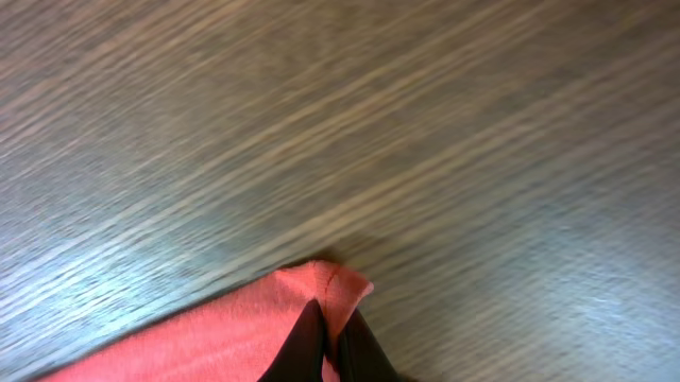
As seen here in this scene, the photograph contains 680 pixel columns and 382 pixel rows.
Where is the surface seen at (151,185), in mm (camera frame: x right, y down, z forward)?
(-54, -1, 100)

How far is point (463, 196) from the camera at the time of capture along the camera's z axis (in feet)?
0.32

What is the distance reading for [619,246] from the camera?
0.10 metres

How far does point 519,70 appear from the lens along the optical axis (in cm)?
9.3

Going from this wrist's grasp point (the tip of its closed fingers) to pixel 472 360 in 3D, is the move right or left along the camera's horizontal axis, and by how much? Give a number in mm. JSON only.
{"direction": "right", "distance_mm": 39}

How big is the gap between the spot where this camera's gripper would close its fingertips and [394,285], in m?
0.02

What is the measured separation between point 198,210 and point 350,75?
0.06 m

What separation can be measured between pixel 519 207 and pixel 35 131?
0.461 feet

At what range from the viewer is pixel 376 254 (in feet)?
0.32

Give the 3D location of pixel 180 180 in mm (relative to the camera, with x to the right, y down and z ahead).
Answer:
(-45, -3, 99)

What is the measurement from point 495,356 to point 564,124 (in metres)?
0.07

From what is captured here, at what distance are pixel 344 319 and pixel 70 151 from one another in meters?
0.09

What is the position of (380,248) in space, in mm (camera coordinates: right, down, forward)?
(12, 17, 98)

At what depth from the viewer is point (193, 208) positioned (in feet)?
0.33

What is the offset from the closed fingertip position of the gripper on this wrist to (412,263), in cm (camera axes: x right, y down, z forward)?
(2.2, -1.4, 0.3)

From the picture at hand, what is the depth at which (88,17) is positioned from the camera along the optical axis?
0.318 feet

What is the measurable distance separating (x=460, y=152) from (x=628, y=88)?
0.05 metres

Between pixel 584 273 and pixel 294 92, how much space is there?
9.6cm

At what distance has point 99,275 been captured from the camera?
10.2 centimetres

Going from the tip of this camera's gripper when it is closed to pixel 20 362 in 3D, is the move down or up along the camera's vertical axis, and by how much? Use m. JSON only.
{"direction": "down", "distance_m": 0.018}

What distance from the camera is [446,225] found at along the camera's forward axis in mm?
97

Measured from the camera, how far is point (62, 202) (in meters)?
0.10
